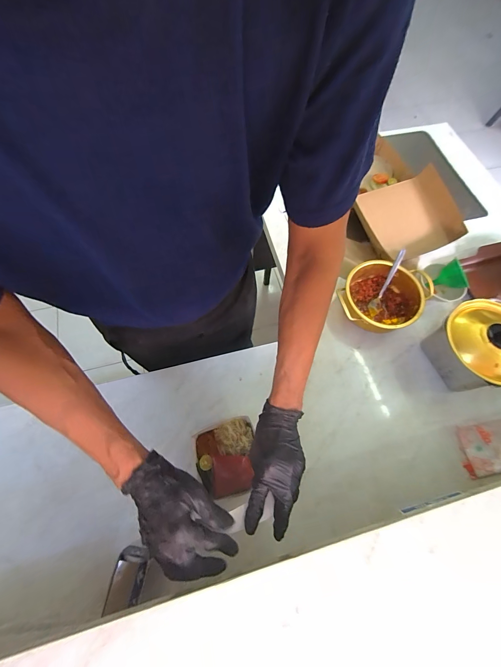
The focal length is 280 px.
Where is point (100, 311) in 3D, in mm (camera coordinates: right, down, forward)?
(-202, -29, 381)

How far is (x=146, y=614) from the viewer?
0.320m

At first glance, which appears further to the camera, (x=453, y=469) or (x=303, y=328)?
(x=453, y=469)

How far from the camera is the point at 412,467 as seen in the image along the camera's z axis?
0.554 metres

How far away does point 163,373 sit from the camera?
62.2 cm

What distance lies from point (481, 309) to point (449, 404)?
0.683 ft

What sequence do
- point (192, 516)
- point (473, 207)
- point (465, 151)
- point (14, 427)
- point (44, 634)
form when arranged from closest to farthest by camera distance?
point (192, 516) < point (44, 634) < point (14, 427) < point (473, 207) < point (465, 151)

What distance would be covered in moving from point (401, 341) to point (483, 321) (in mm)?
156

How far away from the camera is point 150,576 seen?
45.1 centimetres

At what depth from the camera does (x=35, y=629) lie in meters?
0.461

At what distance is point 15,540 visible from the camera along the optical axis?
50.2cm

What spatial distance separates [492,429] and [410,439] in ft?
0.576

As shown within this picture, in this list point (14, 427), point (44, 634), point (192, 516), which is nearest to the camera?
point (192, 516)

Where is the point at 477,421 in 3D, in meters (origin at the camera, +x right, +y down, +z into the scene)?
(0.476, 0.186, 0.594)

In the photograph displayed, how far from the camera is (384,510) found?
52.1 centimetres

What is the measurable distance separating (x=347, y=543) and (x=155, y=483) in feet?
0.801

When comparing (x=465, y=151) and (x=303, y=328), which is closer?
(x=303, y=328)

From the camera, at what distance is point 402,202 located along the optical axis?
809mm

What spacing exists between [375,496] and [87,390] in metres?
0.534

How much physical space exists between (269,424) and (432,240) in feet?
2.220

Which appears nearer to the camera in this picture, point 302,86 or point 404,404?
point 302,86

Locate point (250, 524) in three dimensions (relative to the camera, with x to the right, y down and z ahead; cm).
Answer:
(0.0, 25.2, 37.4)

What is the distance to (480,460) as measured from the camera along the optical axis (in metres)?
0.568
